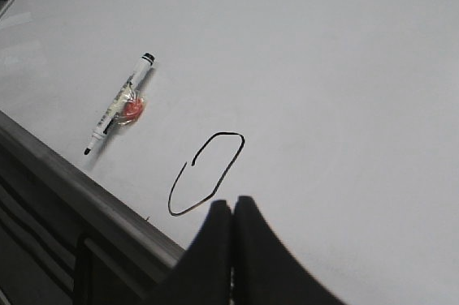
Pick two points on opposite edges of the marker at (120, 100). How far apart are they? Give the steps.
Actual size: about 13.8 cm
Edge pixels: (85, 154), (151, 54)
Apparent size = sqrt((151 - 85)^2 + (154 - 54)^2) = 120 px
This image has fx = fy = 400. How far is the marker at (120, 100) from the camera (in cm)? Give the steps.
Distance = focal length * actual size / apparent size = 400 * 13.8 / 120 = 46.0 cm
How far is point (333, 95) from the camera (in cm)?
36.1
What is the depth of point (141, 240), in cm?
37.7
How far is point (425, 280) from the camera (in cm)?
26.7
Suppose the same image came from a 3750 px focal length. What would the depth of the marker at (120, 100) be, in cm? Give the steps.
Distance = focal length * actual size / apparent size = 3750 * 13.8 / 120 = 431.2 cm
